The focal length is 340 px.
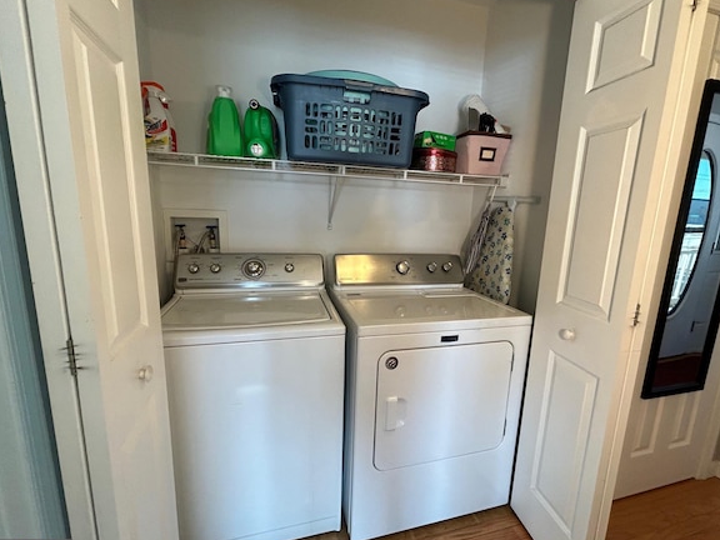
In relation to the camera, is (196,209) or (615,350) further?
(196,209)

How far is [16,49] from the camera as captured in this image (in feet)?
1.91

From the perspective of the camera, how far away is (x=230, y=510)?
4.68ft

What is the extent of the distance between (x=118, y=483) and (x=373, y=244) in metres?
1.59

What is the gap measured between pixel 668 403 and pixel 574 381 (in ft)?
2.94

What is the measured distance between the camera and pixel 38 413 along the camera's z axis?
0.72m

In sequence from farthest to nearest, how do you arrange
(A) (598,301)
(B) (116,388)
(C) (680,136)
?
(A) (598,301), (C) (680,136), (B) (116,388)

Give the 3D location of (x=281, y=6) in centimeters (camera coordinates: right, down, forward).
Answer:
(-39, -133, 177)

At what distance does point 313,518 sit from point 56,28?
1.78 m

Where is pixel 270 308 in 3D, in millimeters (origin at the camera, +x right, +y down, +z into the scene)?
(-398, 172, 1568)

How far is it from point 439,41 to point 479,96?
1.28 feet

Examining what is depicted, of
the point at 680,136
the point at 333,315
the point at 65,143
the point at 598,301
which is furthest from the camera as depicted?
the point at 333,315

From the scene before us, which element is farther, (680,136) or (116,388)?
(680,136)

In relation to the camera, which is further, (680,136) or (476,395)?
(476,395)

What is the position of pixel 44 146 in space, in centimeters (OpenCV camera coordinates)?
(-54, -21, 62)

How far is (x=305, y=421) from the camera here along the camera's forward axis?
4.60ft

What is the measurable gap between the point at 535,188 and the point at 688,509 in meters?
1.81

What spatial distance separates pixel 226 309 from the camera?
1539mm

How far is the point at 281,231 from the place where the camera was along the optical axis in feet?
6.43

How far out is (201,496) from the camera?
138 cm

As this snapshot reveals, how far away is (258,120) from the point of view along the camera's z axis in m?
1.61

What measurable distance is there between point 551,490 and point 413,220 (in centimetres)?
151

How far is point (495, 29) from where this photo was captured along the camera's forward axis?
6.47 feet
